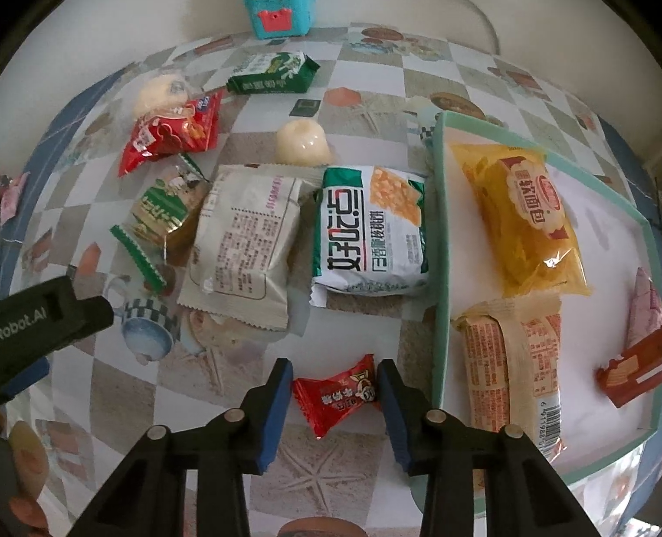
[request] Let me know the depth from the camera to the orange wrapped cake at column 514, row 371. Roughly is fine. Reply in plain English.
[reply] The estimated depth of the orange wrapped cake at column 514, row 371 from the camera is 9 centimeters.
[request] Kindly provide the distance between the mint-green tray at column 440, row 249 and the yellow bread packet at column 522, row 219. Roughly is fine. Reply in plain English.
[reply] The estimated distance from the yellow bread packet at column 522, row 219 to the mint-green tray at column 440, row 249 is 5 centimeters.
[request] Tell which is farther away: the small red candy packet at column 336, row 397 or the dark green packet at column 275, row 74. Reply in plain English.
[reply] Given the small red candy packet at column 336, row 397 and the dark green packet at column 275, row 74, the farther one from the lens is the dark green packet.
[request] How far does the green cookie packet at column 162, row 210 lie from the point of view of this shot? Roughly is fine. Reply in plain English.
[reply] The green cookie packet at column 162, row 210 appears at a camera distance of 13 centimeters.
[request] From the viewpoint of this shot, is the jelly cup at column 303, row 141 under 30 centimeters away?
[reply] yes
